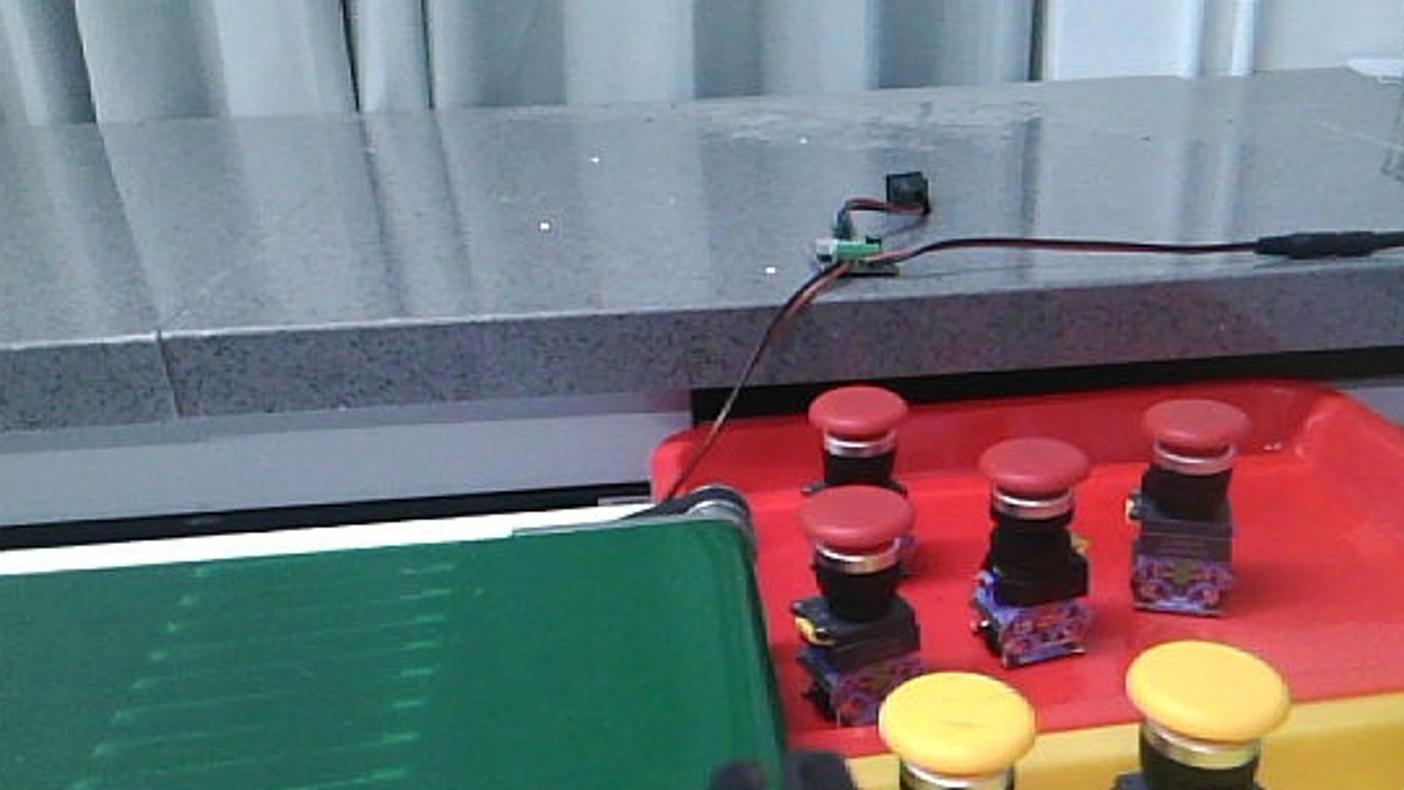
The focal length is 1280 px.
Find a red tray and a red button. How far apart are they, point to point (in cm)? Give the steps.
Red tray: at (1379, 562), depth ≈ 52.4 cm
Red button: at (846, 518), depth ≈ 40.7 cm
Offset across the image ≈ 22.4 cm
Depth offset = 52.4 - 40.7 = 11.7 cm
Total distance = √(offset across the image² + depth offset²) = √(22.4² + 11.7²) = 25.3 cm
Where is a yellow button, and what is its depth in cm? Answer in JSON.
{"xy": [1210, 692], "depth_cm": 31.6}
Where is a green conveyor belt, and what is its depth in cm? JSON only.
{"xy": [258, 708], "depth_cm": 33.7}
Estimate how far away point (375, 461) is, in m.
0.587
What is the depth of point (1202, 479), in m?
0.464
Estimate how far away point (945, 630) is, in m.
0.484
